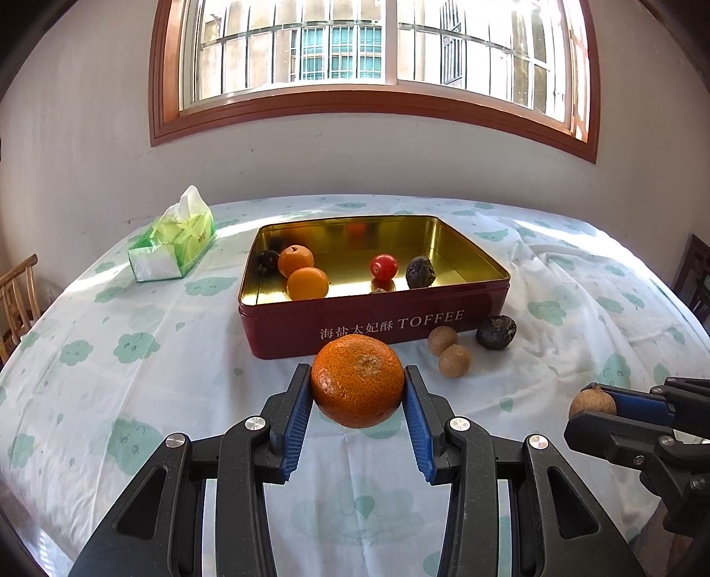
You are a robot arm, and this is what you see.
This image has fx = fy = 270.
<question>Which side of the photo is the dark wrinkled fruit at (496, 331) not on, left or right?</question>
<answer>left</answer>
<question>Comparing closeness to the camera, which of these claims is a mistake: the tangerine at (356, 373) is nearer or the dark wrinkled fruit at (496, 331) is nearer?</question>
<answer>the dark wrinkled fruit is nearer</answer>
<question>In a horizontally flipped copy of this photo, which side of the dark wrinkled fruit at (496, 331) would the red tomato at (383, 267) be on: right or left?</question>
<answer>right</answer>
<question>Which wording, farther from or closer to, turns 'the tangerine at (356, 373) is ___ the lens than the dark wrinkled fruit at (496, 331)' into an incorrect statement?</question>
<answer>farther from</answer>
